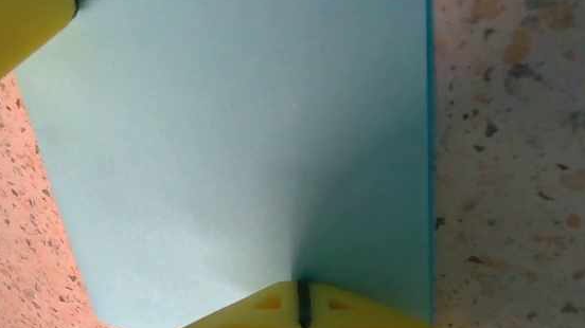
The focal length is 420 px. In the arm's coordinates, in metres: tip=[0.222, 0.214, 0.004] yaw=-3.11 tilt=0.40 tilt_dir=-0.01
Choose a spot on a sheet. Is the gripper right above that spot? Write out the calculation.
Sheet: pixel (237, 104)
Where the gripper would land: (309, 303)
Gap right in the image: about -0.014 m
Gap up in the image: about 0.046 m
Image right, in the arm's axes = (cos(yaw), sin(yaw)) = (cos(-3.11), sin(-3.11)) = (-1.000, -0.032)
Image up, in the arm's axes = (-sin(yaw), cos(yaw)) = (0.032, -1.000)
Move = gap right * image right + gap up * image up = -0.014 * (-1.000, -0.032) + 0.046 * (0.032, -1.000) = (0.015, -0.046) m
New position = tip + move = (0.222, 0.214) + (0.015, -0.046) = (0.237, 0.168) m
Distance to move = sqrt(0.015^2 + (-0.046)^2) = 0.048 m
Lined up (within 0.02 m)? 0.048 >= 0.02, so no
